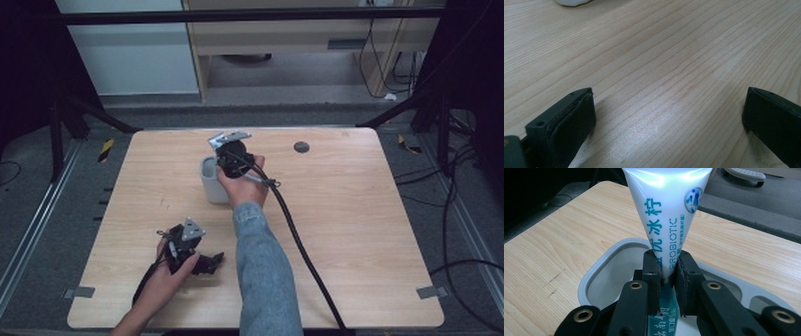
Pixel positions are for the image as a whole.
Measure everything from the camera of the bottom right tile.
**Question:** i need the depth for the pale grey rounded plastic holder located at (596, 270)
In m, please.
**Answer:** 0.126 meters

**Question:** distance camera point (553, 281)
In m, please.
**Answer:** 0.244 meters

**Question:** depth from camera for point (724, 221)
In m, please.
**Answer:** 0.323 meters

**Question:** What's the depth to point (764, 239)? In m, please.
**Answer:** 0.291 meters

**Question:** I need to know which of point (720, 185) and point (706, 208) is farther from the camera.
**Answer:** point (720, 185)

